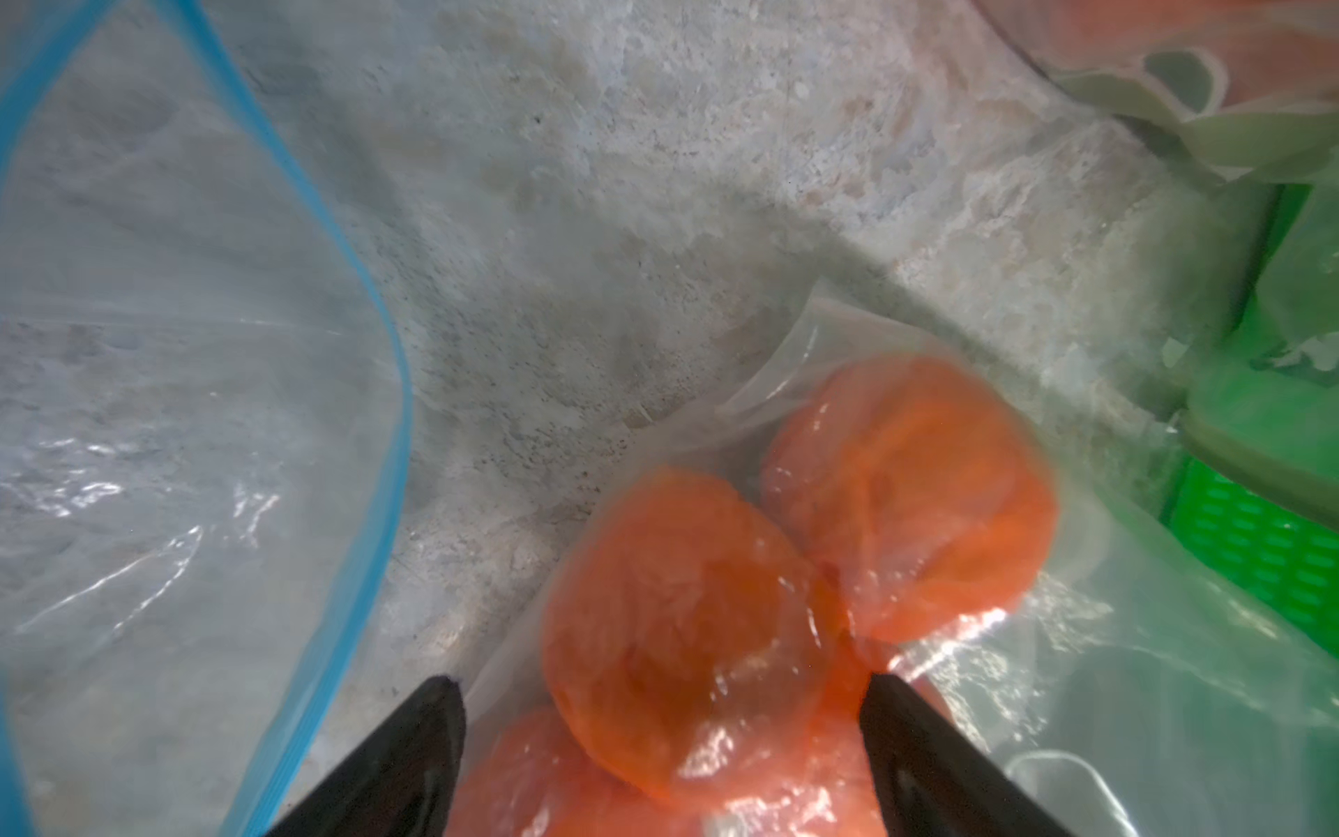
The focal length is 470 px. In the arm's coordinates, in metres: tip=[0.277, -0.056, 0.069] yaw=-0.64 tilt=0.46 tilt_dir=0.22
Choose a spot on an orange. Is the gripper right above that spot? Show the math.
Orange: pixel (722, 658)
Where the gripper would land: (658, 684)
Error right in the image ~ 0.013 m
Error up in the image ~ 0.004 m
Image right, in the arm's axes = (cos(yaw), sin(yaw)) = (cos(-0.64), sin(-0.64)) = (0.802, -0.597)
Image up, in the arm's axes = (-sin(yaw), cos(yaw)) = (0.597, 0.802)
Move = error right * image right + error up * image up = 0.013 * (0.802, -0.597) + 0.004 * (0.597, 0.802) = (0.013, -0.005) m
Target = tip + move = (0.277, -0.056) + (0.013, -0.005) = (0.290, -0.061) m
Distance to move = sqrt(0.013**2 + (-0.005)**2) = 0.014 m
Lined up (within 0.02 m)? 0.014 < 0.02, so yes
